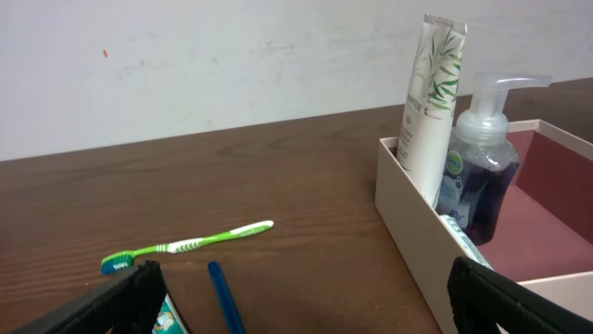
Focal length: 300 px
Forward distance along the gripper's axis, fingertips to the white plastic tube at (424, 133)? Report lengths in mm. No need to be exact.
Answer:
178
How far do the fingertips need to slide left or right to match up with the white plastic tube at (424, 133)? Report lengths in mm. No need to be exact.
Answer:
right: 110
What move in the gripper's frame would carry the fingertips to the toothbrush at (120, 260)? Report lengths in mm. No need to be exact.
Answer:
left: 188 / down: 154 / forward: 169
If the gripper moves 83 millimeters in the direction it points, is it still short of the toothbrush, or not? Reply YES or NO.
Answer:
YES
